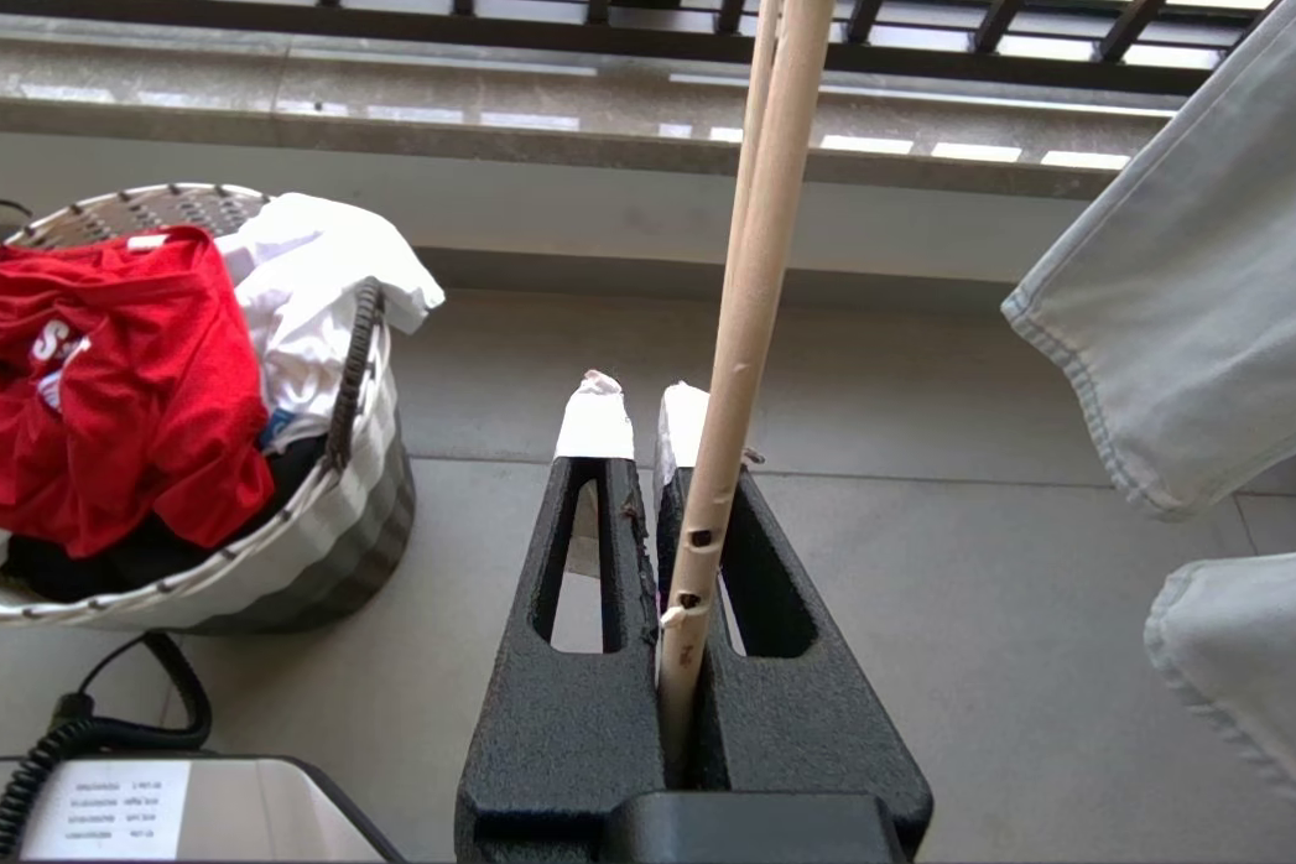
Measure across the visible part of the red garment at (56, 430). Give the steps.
Actual size ≈ 20.6 cm
Edge pixels: (44, 251), (65, 545)
Size in the image = √((65 - 44)² + (545 - 251)²) = 295 px
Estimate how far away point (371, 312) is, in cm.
53.1
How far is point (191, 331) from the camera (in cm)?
52.9
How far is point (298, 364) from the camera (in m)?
0.574
